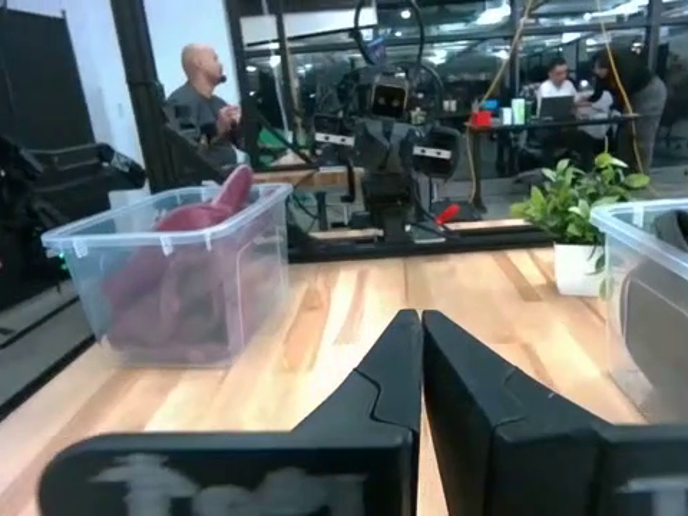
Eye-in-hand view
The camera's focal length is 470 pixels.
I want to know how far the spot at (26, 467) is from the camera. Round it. 0.38 m.
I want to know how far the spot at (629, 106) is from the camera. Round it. 3.84 m.
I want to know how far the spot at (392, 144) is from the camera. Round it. 0.55 m.
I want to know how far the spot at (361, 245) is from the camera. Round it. 0.79 m.
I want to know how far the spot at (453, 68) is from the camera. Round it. 4.06 m.
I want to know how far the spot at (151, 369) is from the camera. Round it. 0.50 m.
